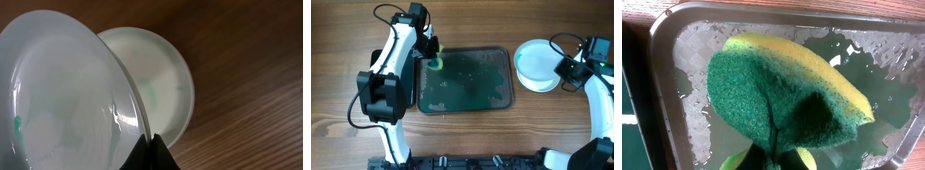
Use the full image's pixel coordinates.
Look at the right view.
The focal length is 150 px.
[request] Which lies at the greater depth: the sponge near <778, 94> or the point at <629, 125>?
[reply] the point at <629, 125>
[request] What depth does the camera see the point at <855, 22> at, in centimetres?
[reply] 16.5 cm
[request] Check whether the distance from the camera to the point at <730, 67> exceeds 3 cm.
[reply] yes
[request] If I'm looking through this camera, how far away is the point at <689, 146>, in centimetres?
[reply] 18.1 cm
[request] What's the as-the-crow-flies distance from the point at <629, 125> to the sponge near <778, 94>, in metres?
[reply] 0.172 m
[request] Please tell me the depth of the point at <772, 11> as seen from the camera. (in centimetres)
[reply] 13.9 cm
